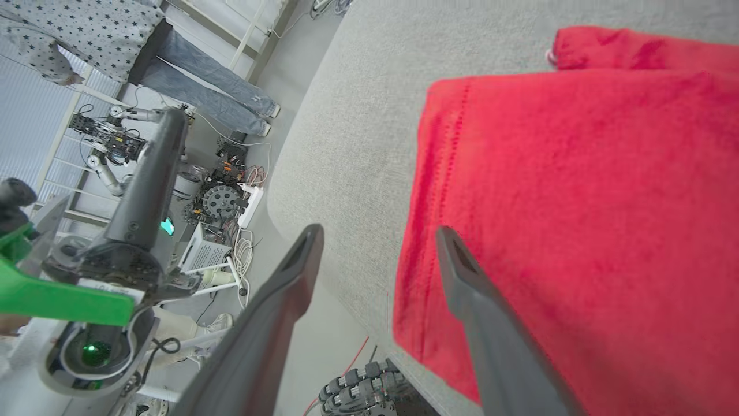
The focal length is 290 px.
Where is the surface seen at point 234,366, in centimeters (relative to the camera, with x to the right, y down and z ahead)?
(-2.6, 3.1, 5.5)

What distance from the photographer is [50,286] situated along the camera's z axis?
5.66 inches

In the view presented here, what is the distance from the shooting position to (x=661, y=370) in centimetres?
9.1

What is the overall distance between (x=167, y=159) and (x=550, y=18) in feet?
0.827

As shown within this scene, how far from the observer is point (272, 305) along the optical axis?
6.9cm

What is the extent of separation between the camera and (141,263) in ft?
0.581

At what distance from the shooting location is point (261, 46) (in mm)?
2178

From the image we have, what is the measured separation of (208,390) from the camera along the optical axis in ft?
0.170

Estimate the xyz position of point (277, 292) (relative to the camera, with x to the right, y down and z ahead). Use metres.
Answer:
(-0.023, 0.022, 0.073)

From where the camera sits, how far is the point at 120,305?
0.162 m

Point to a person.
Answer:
[174, 63]

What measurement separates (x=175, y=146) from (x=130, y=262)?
0.254 feet

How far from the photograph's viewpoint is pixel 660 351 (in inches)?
3.63

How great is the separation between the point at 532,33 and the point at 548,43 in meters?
0.016

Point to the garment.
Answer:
(578,203)
